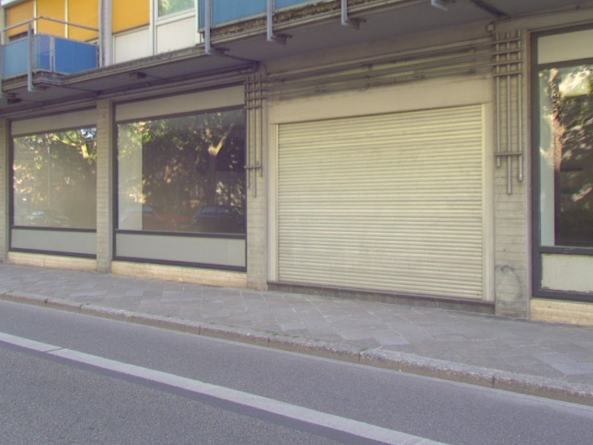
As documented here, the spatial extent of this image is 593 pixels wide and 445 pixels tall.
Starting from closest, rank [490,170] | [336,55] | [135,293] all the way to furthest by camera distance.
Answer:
[490,170]
[336,55]
[135,293]

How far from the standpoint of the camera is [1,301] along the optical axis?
1069cm

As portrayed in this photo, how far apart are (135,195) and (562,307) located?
27.4ft

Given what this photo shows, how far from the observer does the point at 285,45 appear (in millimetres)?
9297

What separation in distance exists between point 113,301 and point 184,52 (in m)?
3.90

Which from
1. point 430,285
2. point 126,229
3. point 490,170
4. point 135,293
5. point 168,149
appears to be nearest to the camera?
point 490,170

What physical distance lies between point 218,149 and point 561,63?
564 inches

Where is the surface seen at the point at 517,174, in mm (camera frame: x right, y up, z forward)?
(2610, 562, 8112)

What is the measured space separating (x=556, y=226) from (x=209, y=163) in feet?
45.2

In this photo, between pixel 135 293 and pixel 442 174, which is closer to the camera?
pixel 442 174

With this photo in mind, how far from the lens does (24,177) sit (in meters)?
15.5

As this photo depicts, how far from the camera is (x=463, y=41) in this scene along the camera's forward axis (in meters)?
8.57

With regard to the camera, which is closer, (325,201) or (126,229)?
(325,201)

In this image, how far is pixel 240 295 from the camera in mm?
10371

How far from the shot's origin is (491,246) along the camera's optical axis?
8.42 meters

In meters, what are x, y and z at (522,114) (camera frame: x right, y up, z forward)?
(2.67, 1.26, 8.08)

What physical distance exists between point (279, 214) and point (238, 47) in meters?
2.61

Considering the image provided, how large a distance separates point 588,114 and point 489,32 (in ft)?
17.1

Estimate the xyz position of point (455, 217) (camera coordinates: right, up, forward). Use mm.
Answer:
(2017, 71, 8698)

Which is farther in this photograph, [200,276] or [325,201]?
[200,276]

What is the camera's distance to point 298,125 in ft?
33.1

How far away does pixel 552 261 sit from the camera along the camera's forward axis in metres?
8.06

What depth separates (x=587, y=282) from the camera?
309 inches
